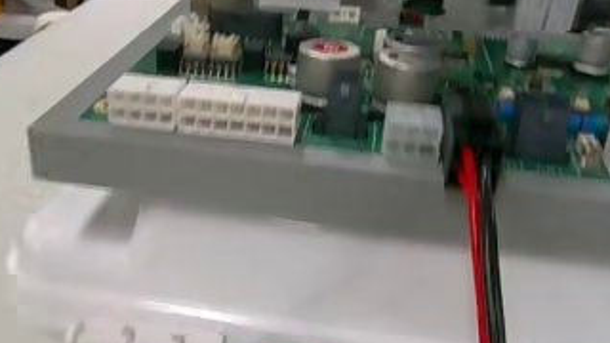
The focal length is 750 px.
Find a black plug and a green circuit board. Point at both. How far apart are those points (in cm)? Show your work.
Black plug: pixel (462, 119), depth ≈ 18.1 cm
Green circuit board: pixel (481, 65), depth ≈ 26.7 cm
Offset in the image plane ≈ 4.8 cm
Depth offset = 26.7 - 18.1 = 8.6 cm
Straight-line distance = sqrt(offset in the image plane^2 + depth offset^2) = sqrt(4.8^2 + 8.6^2) = 9.8 cm
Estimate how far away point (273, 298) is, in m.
0.212
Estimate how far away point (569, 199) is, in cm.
17.7
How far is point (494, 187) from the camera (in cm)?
17.7
